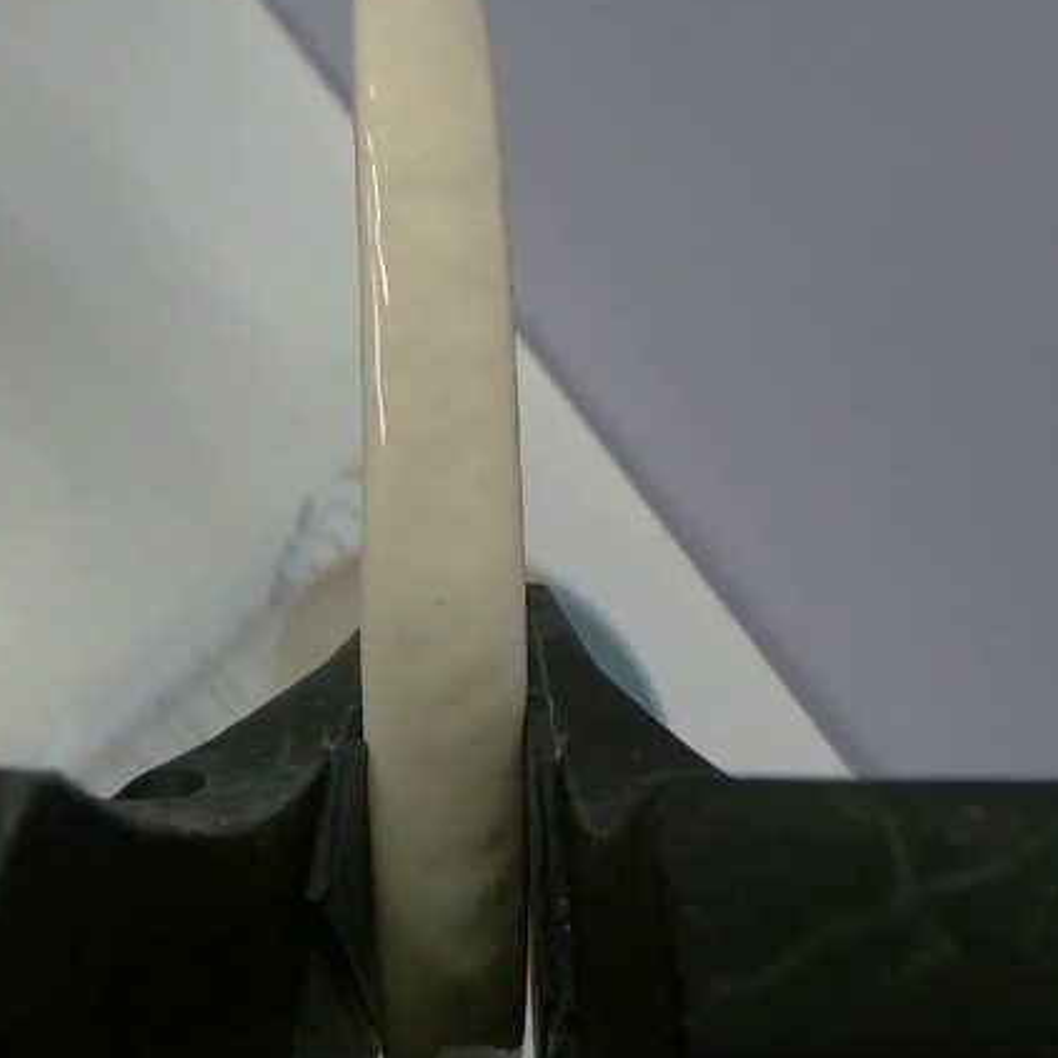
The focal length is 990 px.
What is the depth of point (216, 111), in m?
0.68
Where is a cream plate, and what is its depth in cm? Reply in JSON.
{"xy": [436, 511], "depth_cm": 9.2}
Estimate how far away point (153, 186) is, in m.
0.63
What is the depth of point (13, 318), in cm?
55.7
